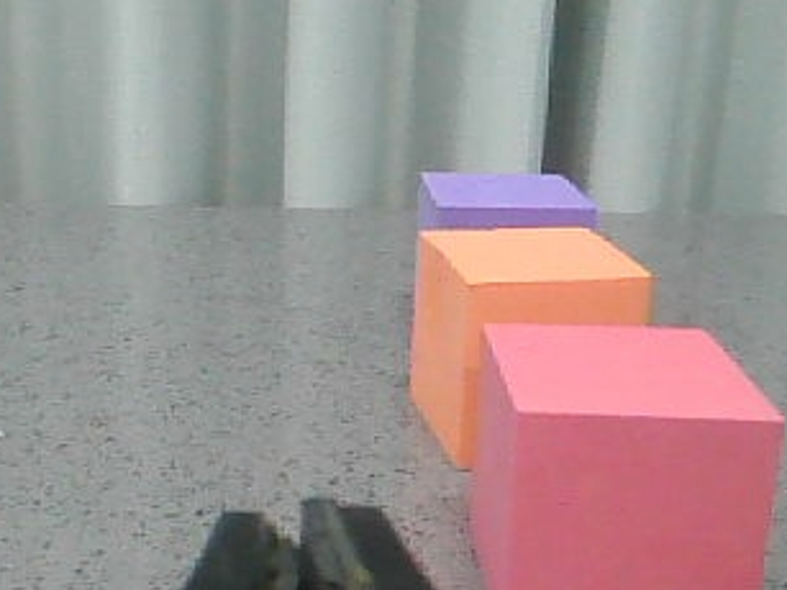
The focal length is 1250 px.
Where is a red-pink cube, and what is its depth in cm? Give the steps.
Position in the image: (631, 442)
Edges: (476, 477), (773, 496)
Apparent size = √((773 - 476)² + (496 - 477)²) = 298 px
Real size ≈ 7.2 cm
Distance from the camera = focal length · real size / apparent size = 1250 · 7.2 / 298 = 30.2 cm
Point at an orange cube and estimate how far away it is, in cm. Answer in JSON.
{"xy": [562, 275], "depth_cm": 38.0}
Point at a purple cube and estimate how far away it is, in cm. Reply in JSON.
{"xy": [455, 198], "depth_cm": 48.4}
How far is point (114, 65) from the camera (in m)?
0.689
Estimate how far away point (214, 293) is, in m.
0.557
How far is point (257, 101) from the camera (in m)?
0.719
